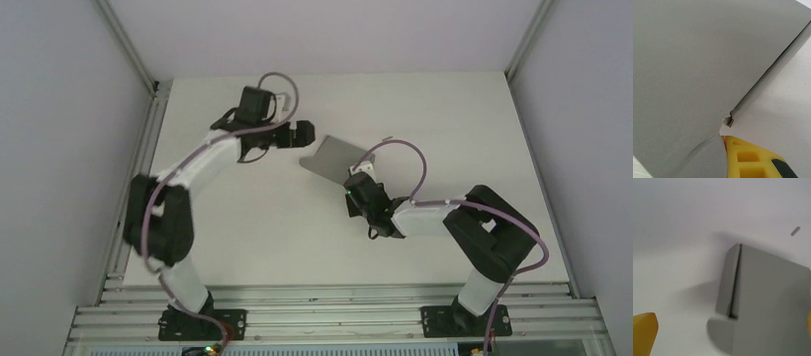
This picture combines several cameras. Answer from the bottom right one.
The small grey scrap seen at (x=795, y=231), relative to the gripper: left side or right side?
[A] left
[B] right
[B] right
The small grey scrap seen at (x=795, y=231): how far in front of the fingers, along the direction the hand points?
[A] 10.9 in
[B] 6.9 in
[A] 10.9 in
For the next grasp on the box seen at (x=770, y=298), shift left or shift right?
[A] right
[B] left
[A] right
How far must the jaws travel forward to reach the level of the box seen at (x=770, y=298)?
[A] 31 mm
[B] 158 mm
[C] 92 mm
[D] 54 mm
[C] 92 mm
